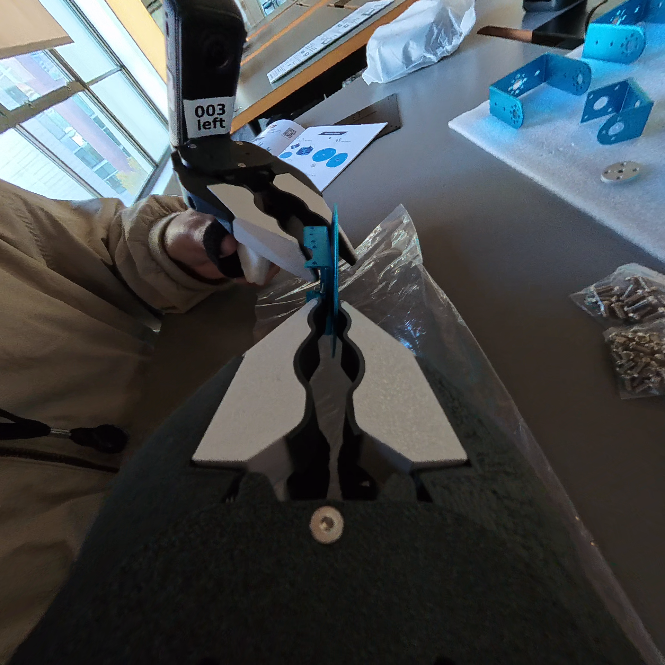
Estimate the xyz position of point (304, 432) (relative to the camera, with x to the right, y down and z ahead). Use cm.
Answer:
(-0.7, 2.6, 7.1)

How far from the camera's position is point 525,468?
0.204 ft

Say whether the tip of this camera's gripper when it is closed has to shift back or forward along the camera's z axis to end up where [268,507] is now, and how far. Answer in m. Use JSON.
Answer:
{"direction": "back", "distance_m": 0.100}

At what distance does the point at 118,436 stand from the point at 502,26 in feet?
2.448

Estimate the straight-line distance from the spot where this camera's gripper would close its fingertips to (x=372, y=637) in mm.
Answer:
128

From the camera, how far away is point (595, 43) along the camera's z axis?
27.1cm

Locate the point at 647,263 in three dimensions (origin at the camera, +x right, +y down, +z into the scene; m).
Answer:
(0.186, -0.041, 0.164)

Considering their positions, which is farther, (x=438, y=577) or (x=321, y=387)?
(x=321, y=387)

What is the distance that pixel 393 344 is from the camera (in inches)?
3.98

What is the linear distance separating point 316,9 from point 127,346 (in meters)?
2.216

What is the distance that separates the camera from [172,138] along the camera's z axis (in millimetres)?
227

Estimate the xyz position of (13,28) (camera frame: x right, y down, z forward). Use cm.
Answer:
(-221.9, -211.8, 194.2)

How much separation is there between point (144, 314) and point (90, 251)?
0.086 metres

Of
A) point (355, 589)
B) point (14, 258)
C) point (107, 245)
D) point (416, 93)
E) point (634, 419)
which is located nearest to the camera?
point (355, 589)

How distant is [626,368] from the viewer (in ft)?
0.457

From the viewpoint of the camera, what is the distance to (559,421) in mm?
143

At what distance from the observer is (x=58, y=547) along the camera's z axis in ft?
0.689

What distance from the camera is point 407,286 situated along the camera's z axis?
0.223m

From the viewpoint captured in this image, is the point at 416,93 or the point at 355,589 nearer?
the point at 355,589

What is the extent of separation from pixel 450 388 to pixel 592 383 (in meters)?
0.119

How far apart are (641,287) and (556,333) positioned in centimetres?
4.7

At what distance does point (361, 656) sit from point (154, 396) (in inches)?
12.82

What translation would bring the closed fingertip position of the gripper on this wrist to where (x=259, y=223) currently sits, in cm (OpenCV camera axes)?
(-4.5, -5.4, 2.5)

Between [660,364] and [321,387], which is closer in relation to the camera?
[660,364]

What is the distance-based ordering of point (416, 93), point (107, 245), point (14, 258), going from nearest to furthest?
point (14, 258) → point (107, 245) → point (416, 93)

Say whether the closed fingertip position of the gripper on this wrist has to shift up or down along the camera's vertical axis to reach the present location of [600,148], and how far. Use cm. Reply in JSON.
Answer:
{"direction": "up", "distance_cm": 12.9}

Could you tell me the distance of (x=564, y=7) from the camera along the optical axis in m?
0.369
